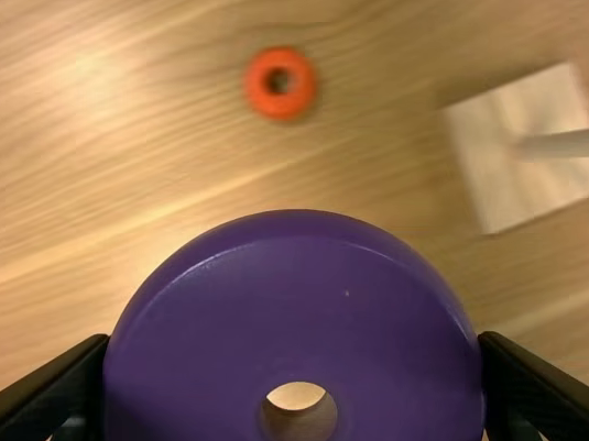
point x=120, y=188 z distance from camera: 10.9 inches
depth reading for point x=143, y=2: 10.4 inches
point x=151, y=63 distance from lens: 10.6 inches
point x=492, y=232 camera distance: 10.7 inches
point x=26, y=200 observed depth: 10.9 inches
